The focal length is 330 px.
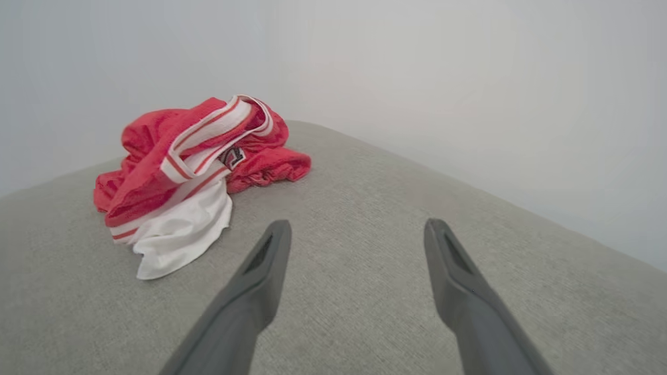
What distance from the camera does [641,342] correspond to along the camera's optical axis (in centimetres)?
21.4

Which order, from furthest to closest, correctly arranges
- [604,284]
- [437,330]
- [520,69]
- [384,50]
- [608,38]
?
1. [384,50]
2. [520,69]
3. [608,38]
4. [604,284]
5. [437,330]

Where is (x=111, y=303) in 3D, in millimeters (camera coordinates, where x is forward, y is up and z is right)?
(245, -84, -161)

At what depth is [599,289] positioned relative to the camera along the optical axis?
256 millimetres

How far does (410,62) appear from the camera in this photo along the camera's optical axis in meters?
0.543

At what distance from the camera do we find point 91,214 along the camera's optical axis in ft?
1.089

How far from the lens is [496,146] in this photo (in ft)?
1.590

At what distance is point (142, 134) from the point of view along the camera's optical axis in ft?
1.074

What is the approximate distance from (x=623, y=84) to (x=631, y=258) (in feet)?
0.684

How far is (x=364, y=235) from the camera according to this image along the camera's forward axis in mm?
298

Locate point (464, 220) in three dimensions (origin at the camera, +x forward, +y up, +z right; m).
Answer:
(0.327, -0.034, 0.132)

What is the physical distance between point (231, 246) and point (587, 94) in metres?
0.447

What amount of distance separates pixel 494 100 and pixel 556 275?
0.948ft

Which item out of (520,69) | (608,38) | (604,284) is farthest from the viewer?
(520,69)

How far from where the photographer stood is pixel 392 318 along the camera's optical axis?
0.225m

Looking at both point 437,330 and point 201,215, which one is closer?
point 437,330

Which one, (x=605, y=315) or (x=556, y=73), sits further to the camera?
(x=556, y=73)

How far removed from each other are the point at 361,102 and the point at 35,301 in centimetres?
55.1

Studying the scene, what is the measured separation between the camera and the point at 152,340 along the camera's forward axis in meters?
0.218

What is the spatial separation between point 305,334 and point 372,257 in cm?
8.6

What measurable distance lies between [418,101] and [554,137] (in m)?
0.218

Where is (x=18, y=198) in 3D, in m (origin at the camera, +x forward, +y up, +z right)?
(0.369, -0.012, -0.352)

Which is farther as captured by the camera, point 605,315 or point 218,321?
point 605,315
